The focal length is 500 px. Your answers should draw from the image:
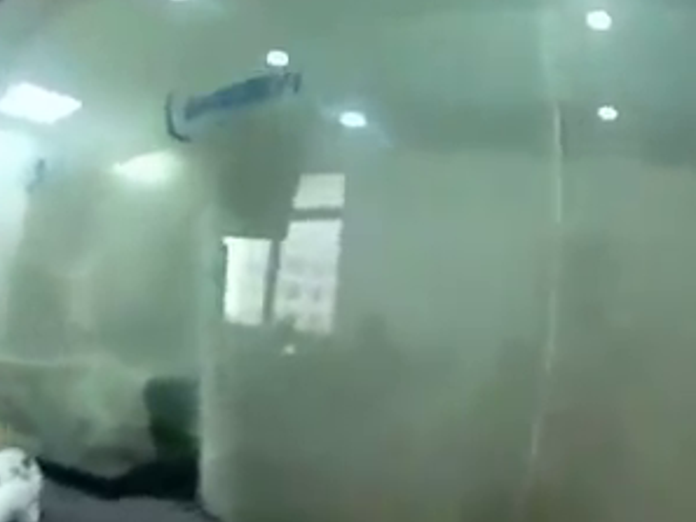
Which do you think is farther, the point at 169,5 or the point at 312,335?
the point at 169,5

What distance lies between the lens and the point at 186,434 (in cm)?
61.9

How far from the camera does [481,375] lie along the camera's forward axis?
44.0 centimetres

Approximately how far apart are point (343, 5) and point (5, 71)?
1.168 meters

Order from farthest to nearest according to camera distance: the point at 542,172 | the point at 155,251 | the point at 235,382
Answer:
the point at 155,251 > the point at 235,382 > the point at 542,172

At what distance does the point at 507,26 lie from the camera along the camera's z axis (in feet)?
1.524

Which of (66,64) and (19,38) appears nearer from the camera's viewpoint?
(66,64)

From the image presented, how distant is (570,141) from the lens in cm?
42.6

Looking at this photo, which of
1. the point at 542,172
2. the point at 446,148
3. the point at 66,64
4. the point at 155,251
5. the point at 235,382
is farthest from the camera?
the point at 66,64

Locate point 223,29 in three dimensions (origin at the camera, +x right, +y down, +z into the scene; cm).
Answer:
(-16.2, -35.4, 66.3)

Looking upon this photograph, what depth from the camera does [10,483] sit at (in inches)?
14.76

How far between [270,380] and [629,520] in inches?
16.55

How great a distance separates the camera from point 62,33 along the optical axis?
0.966 m

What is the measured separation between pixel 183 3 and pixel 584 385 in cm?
78.5

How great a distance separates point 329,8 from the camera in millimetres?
576

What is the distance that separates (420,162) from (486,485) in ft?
1.049

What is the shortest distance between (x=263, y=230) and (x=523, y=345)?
1.064 feet

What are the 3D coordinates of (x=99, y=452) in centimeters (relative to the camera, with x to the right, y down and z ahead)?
(-37.1, 28.1, 63.2)

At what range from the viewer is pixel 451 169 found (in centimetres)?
48.2

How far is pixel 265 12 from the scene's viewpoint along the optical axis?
625mm

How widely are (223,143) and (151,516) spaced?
1.580 feet

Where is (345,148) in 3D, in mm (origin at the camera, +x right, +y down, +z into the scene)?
(1, -126, 543)

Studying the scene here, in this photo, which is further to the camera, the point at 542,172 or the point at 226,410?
the point at 226,410
